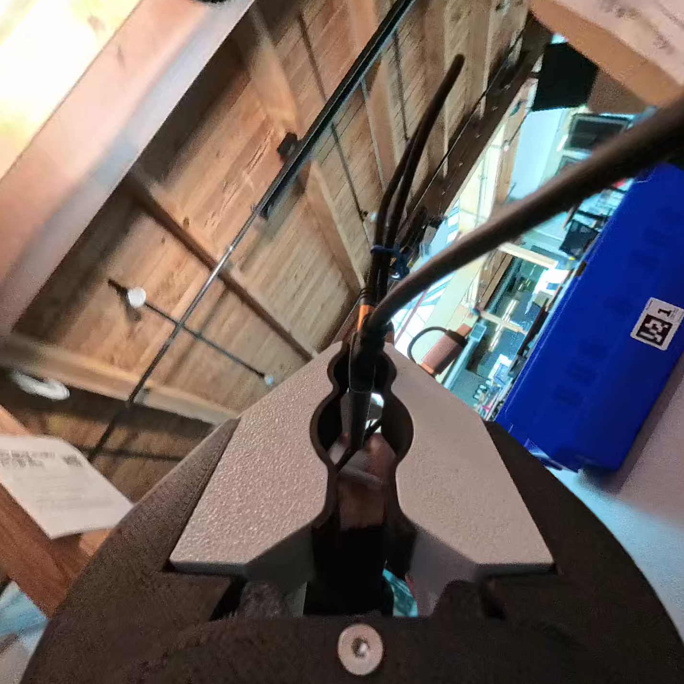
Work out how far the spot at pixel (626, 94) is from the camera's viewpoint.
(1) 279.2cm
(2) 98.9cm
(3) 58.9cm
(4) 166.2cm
4
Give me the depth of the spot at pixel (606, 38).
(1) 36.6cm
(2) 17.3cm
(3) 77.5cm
1
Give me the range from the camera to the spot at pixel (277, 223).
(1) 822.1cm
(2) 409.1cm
2
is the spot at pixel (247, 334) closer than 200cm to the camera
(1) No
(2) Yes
1
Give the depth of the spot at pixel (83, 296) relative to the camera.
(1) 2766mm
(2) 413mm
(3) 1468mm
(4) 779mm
1
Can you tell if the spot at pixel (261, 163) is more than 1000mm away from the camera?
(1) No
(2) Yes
2
